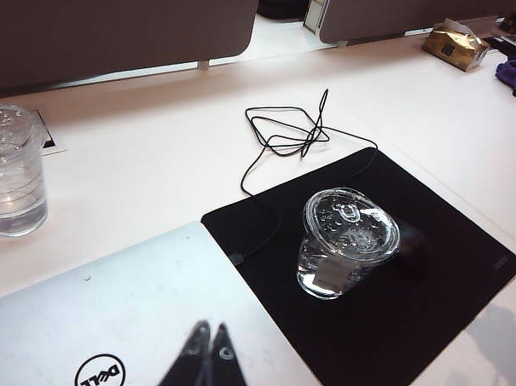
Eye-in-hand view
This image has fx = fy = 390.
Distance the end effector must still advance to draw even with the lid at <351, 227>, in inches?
9.9 in
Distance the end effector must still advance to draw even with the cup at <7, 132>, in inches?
11.3 in
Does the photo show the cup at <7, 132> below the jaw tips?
No
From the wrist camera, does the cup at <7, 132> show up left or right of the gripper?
Left
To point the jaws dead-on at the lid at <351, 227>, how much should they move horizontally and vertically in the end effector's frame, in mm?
Right: 108 mm and down: 147 mm
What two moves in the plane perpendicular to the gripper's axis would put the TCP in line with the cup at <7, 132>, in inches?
Left: 9.0 in and down: 2.4 in
